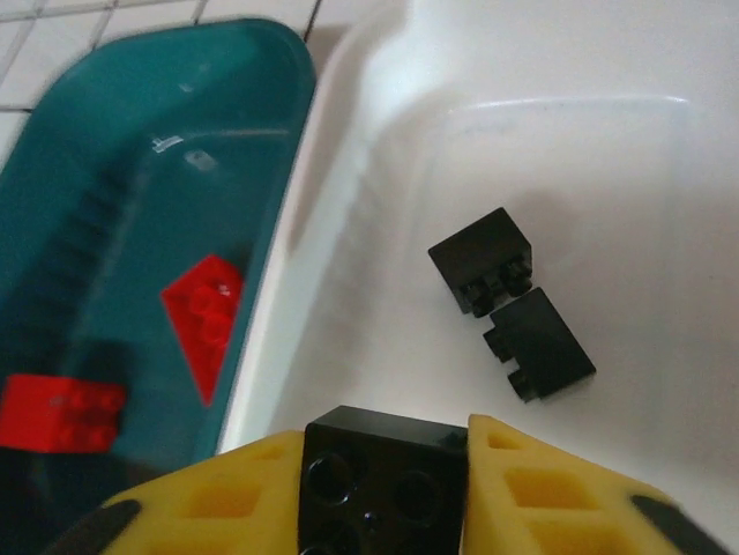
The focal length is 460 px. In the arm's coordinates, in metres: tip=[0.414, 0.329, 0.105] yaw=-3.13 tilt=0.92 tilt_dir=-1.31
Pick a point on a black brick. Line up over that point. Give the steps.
Black brick: pixel (381, 480)
Spot straight below the gripper: (379, 450)
Gap right in the image ≈ 0.005 m
Gap up in the image ≈ -0.005 m
Image right, in the arm's axes = (cos(yaw), sin(yaw)) = (cos(-3.13), sin(-3.13)) = (-1.000, -0.012)
Image up, in the arm's axes = (-sin(yaw), cos(yaw)) = (0.012, -1.000)
Move = gap right × image right + gap up × image up = 0.005 × (-1.000, -0.012) + (-0.005) × (0.012, -1.000) = (-0.005, 0.005) m
New position = tip + move = (0.414, 0.329) + (-0.005, 0.005) = (0.409, 0.334) m
Length of the move = √((-0.005)² + 0.005²) = 0.007 m
Lined up before moving (within 0.02 m)? 0.007 < 0.02, so yes
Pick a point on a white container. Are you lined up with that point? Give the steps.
White container: pixel (577, 174)
Spot straight below the gripper: (379, 450)
Gap right in the image ≈ 0.063 m
Gap up in the image ≈ 0.110 m
Image right, in the arm's axes = (cos(yaw), sin(yaw)) = (cos(-3.13), sin(-3.13)) = (-1.000, -0.012)
Image up, in the arm's axes = (-sin(yaw), cos(yaw)) = (0.012, -1.000)
Move = gap right × image right + gap up × image up = 0.063 × (-1.000, -0.012) + 0.110 × (0.012, -1.000) = (-0.062, -0.111) m
New position = tip + move = (0.414, 0.329) + (-0.062, -0.111) = (0.352, 0.218) m
Length of the move = √((-0.062)² + (-0.111)²) = 0.127 m
Lined up (within 0.02 m)? 0.127 ≥ 0.02, so no
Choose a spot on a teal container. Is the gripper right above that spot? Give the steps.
Teal container: pixel (114, 231)
Spot straight below the gripper: (379, 450)
Gap right in the image ≈ -0.185 m
Gap up in the image ≈ 0.130 m
Image right, in the arm's axes = (cos(yaw), sin(yaw)) = (cos(-3.13), sin(-3.13)) = (-1.000, -0.012)
Image up, in the arm's axes = (-sin(yaw), cos(yaw)) = (0.012, -1.000)
Move = gap right × image right + gap up × image up = -0.185 × (-1.000, -0.012) + 0.130 × (0.012, -1.000) = (0.187, -0.128) m
New position = tip + move = (0.414, 0.329) + (0.187, -0.128) = (0.601, 0.201) m
Length of the move = √(0.187² + (-0.128)²) = 0.227 m
Lined up (within 0.02 m)? 0.227 ≥ 0.02, so no
